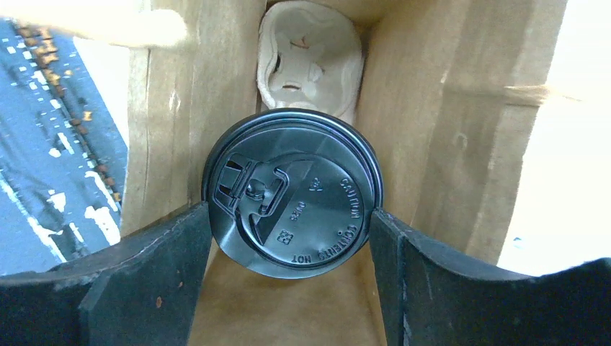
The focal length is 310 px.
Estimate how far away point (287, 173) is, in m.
0.139
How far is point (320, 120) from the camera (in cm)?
13.7
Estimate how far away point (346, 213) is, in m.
0.143
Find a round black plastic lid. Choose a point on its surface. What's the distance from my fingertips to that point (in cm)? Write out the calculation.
Where the fingertips would meet: pixel (290, 208), depth ~ 14.9 cm
Round black plastic lid: pixel (291, 185), depth ~ 14.0 cm
Forward = object depth - fingertip depth = 14.0 - 14.9 = -0.9 cm
Right of the fingertips ~ 0.1 cm
Down from the fingertips ~ -1.2 cm
Total distance = sqrt(forward**2 + right**2 + down**2) = sqrt((-0.9)**2 + 0.1**2 + (-1.2)**2) = 1.5 cm
